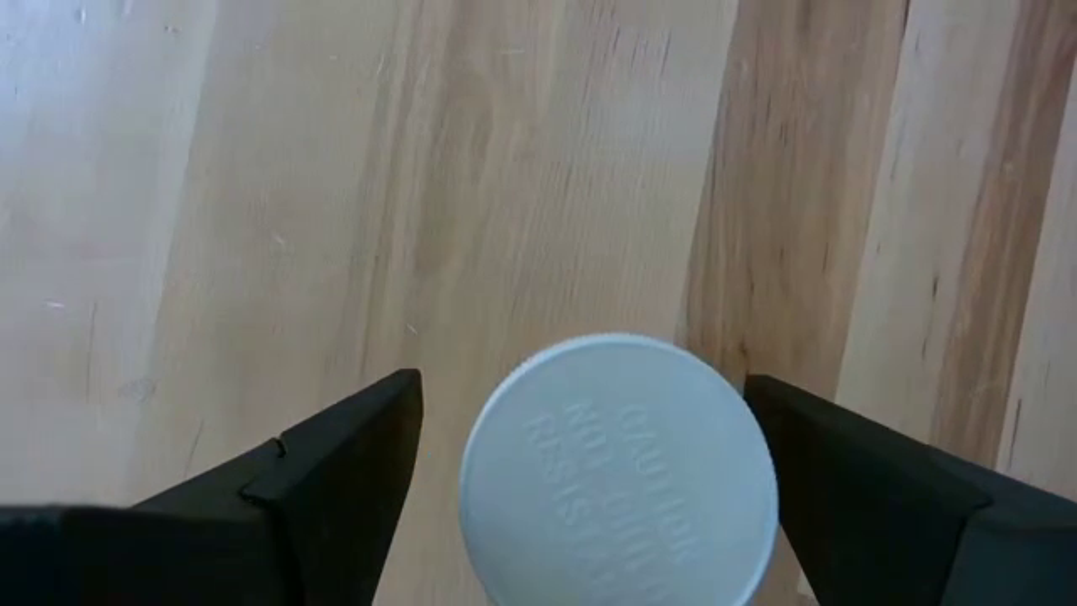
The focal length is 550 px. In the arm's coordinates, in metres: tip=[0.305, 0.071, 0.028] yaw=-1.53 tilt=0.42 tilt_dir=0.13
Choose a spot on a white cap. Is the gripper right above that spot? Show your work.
White cap: pixel (618, 490)
Going straight down, the gripper lands at: (592, 403)
Gap right in the picture ≈ 0.002 m
Gap up in the picture ≈ -0.009 m
Picture right, in the arm's axes = (cos(yaw), sin(yaw)) = (cos(-1.53), sin(-1.53)) = (0.041, -0.999)
Picture up, in the arm's axes = (-sin(yaw), cos(yaw)) = (0.999, 0.041)
Move = gap right * picture right + gap up * picture up = 0.002 * (0.041, -0.999) + (-0.009) * (0.999, 0.041) = (-0.009, -0.002) m
New position = tip + move = (0.305, 0.071) + (-0.009, -0.002) = (0.296, 0.069) m
Distance to move = sqrt((-0.009)^2 + (-0.002)^2) = 0.009 m
Lined up (within 0.02 m)? 0.009 < 0.02, so yes
